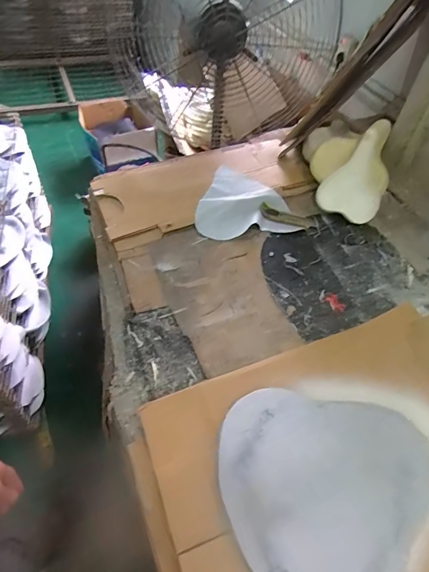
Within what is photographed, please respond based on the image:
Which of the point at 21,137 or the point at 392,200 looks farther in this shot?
the point at 21,137

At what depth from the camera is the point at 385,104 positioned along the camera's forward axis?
64.92 inches

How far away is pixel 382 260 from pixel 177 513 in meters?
0.719

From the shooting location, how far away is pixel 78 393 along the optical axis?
65.92 inches

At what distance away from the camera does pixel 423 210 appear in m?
1.010

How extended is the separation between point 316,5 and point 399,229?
690 mm

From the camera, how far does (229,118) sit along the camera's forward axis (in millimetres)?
1440

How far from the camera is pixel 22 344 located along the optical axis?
1272mm

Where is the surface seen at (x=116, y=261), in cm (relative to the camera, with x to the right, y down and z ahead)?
(-24.0, -6.0, 93.5)

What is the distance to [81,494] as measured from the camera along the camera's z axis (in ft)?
3.816

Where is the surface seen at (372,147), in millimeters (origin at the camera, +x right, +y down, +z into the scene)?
(412, -360, 992)

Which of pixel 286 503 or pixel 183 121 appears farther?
pixel 183 121

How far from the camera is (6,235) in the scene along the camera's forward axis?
1.274 meters

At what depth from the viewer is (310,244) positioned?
95.8cm

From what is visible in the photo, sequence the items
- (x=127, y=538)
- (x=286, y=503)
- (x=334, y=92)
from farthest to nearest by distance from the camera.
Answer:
(x=127, y=538), (x=334, y=92), (x=286, y=503)

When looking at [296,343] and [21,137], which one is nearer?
[296,343]

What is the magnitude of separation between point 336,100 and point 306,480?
0.934 meters

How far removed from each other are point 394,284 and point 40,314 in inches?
47.00

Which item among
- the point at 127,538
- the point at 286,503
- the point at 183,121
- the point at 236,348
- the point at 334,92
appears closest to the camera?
the point at 286,503

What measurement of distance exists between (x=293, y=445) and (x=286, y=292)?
34.4cm

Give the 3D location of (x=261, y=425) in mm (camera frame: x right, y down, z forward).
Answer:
(83, 243, 664)

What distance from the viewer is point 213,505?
59.5 cm

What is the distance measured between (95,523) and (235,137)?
1.458 m
